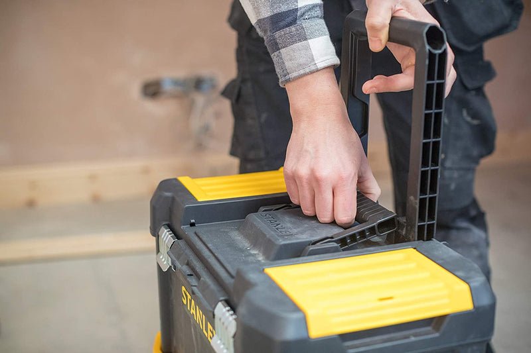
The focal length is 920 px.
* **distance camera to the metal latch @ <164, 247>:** 121.3 cm
